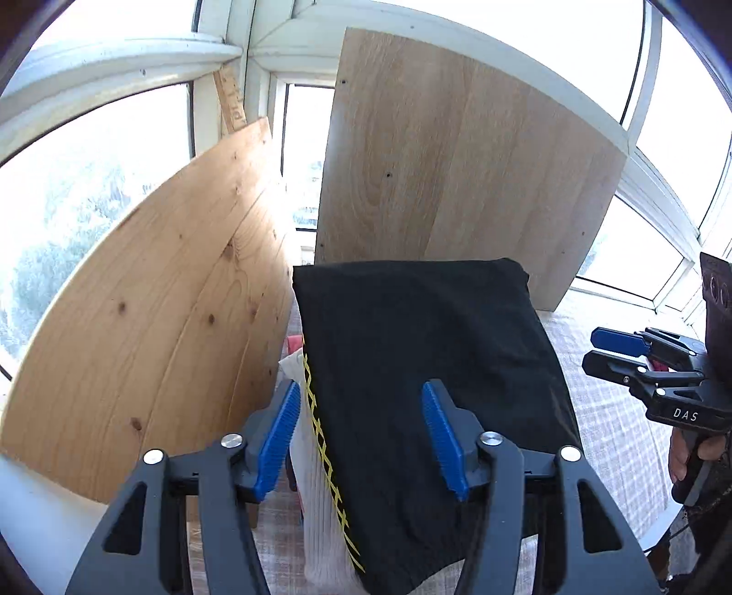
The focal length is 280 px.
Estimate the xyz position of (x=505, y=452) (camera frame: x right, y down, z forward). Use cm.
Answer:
(3.9, 3.9, 6.2)

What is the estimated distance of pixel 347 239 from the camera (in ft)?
1.314

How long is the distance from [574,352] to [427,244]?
1.556 feet

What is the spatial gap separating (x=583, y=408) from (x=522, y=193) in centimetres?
44.8

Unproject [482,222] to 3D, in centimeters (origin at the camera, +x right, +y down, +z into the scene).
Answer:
(18.4, -13.3, 38.7)

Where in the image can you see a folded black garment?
[426, 347]

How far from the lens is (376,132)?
0.299 metres

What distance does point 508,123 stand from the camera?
28.1 centimetres

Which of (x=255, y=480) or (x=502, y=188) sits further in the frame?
(x=502, y=188)

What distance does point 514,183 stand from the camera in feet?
1.121

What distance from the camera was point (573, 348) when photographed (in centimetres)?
53.5

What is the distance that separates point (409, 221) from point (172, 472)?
0.389 meters

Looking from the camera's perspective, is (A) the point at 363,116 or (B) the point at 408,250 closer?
(A) the point at 363,116

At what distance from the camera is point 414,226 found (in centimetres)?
39.0

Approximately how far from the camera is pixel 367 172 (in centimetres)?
33.5

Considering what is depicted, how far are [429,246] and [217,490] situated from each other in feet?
1.352

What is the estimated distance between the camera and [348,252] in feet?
1.360

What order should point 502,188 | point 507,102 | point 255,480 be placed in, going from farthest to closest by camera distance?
point 502,188 → point 507,102 → point 255,480
